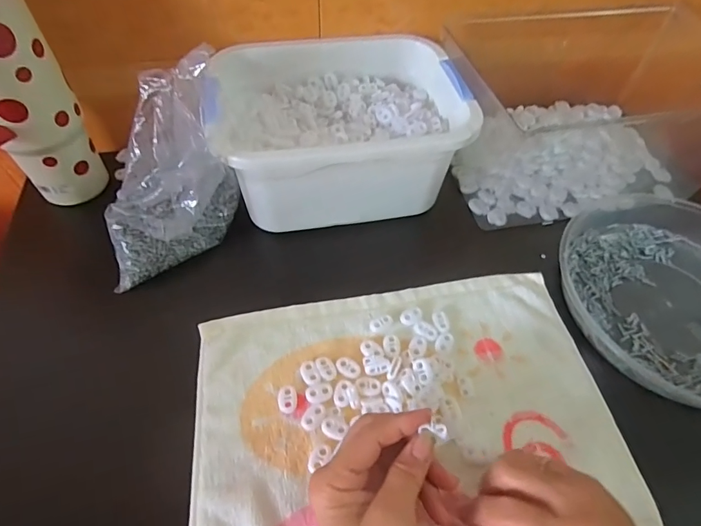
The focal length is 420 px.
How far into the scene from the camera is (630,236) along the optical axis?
47.1 cm

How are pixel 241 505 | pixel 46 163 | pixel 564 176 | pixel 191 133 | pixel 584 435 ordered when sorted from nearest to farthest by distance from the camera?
pixel 241 505 < pixel 584 435 < pixel 191 133 < pixel 46 163 < pixel 564 176

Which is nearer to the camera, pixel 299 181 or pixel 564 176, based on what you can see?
pixel 299 181

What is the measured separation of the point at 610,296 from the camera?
0.424 metres

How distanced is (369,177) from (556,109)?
0.313 meters

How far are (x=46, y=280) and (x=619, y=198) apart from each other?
656 mm

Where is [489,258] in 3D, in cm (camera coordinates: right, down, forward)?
(16.3, -0.5, 49.6)

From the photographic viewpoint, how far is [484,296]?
0.416m

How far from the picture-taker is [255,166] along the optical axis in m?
0.364

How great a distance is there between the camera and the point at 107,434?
0.464 meters

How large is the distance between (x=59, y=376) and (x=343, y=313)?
0.304 meters

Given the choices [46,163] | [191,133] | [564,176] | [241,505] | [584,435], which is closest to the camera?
[241,505]

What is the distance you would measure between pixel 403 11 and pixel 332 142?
7.52 inches

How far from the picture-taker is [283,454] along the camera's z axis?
1.066ft

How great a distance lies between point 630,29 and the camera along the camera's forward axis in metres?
0.531

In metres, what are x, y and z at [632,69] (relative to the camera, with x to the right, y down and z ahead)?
(0.374, -0.257, 0.564)

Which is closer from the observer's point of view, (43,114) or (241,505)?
(241,505)

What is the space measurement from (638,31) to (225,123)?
0.520m

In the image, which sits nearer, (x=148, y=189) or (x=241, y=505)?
(x=241, y=505)

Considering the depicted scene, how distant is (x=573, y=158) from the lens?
1.708 feet

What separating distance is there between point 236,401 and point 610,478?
29.5 centimetres

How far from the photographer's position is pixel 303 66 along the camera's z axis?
481 millimetres

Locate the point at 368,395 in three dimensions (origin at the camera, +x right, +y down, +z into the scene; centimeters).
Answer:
(1.5, 10.9, 34.9)
